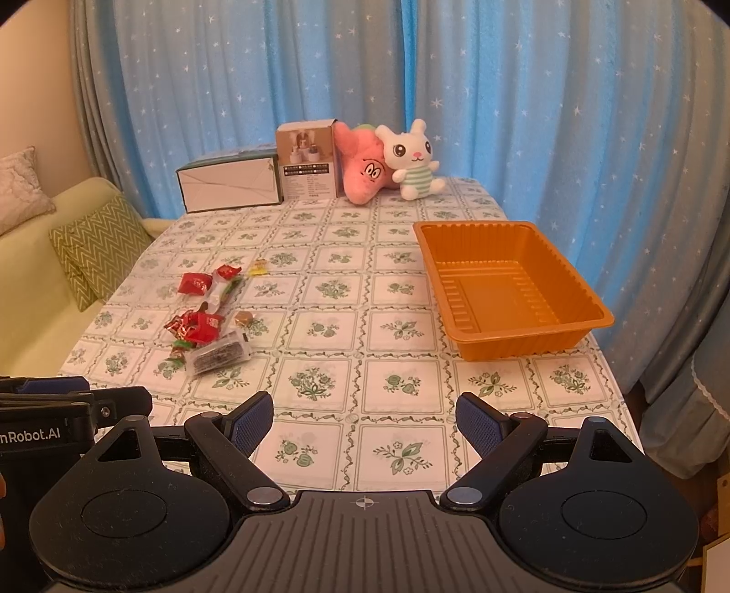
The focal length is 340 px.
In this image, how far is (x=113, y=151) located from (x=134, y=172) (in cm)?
16.8

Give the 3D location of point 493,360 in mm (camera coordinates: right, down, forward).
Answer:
(154, 52, 384)

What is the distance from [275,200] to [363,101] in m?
0.40

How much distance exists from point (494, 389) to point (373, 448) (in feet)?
0.48

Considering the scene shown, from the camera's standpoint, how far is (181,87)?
94.7 cm

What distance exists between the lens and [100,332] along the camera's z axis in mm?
452

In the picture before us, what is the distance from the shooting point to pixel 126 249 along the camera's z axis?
114.8 centimetres

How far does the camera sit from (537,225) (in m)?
0.97

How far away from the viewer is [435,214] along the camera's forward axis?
69.1 cm

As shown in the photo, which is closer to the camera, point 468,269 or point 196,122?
point 468,269

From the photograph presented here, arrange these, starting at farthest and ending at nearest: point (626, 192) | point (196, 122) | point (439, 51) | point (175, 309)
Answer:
1. point (196, 122)
2. point (626, 192)
3. point (439, 51)
4. point (175, 309)

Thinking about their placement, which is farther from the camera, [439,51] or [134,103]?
[134,103]

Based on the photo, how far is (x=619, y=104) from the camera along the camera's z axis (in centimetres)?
61.3

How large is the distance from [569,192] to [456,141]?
36.9 cm

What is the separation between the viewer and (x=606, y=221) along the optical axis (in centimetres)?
86.6

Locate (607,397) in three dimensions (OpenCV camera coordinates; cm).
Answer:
(28.8, 9.7, 32.1)

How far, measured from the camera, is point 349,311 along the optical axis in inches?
18.43

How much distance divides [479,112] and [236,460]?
39.58 inches

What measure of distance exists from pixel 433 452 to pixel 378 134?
68.4 cm

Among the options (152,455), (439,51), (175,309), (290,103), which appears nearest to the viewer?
(152,455)

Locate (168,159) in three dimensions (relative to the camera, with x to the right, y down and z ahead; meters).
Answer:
(-0.844, -0.673, 1.187)

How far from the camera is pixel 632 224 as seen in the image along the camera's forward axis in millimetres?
835

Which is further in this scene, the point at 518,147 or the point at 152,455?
the point at 518,147
